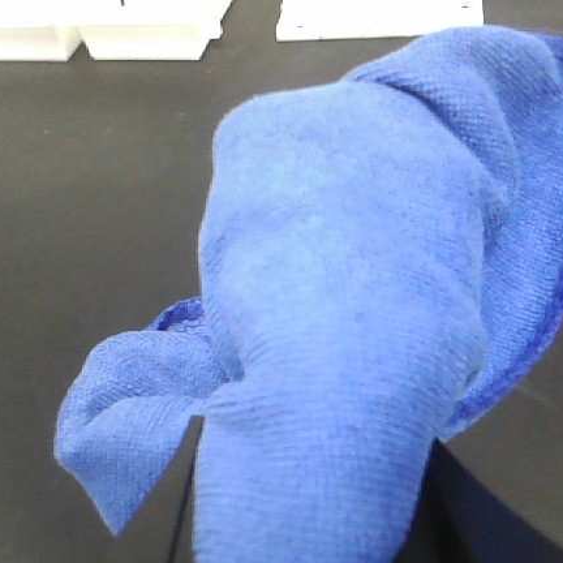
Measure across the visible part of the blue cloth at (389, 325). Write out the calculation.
Physical span ≈ 7.6 cm
Endpoints: (204, 219), (506, 392)
Span in the image = sqrt((506 - 204)^2 + (392 - 219)^2) = 348 px
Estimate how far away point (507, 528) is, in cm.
8.6
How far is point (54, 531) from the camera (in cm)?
36.4
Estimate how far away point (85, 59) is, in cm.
73.4
